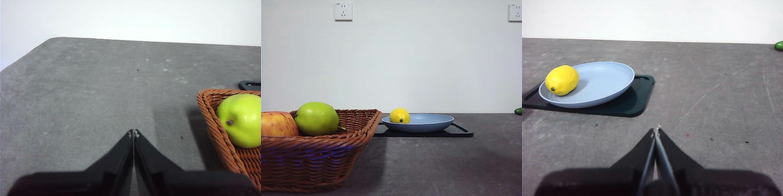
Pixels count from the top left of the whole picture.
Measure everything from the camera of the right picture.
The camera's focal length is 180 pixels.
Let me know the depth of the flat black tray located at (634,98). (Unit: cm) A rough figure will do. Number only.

38

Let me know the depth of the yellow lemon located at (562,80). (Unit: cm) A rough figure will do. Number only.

37

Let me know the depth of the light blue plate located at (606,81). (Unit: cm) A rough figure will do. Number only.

44

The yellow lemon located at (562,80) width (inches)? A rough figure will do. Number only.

3

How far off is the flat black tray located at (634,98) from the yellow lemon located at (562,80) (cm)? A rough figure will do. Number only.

15

